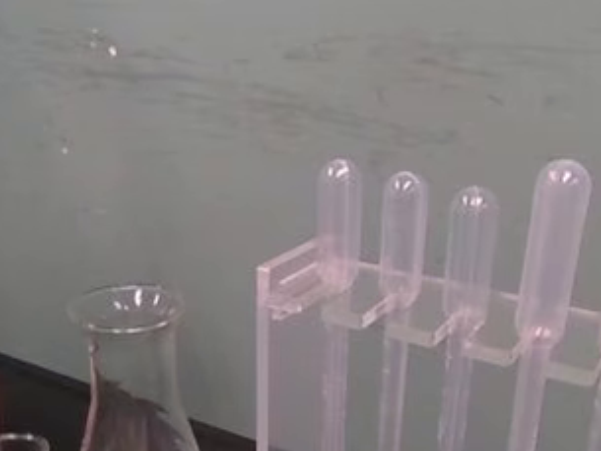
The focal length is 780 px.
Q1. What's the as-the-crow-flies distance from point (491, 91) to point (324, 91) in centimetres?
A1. 15.5 cm

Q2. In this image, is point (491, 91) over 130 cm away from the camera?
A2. nope

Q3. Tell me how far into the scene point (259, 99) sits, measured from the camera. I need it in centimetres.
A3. 74.8 cm

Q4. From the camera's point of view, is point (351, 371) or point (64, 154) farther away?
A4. point (64, 154)

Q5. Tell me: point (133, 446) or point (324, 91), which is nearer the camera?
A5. point (133, 446)

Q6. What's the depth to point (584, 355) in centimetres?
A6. 21.3 cm

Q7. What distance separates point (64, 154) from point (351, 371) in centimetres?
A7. 41.5 cm

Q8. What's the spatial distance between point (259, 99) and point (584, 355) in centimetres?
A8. 56.9 cm

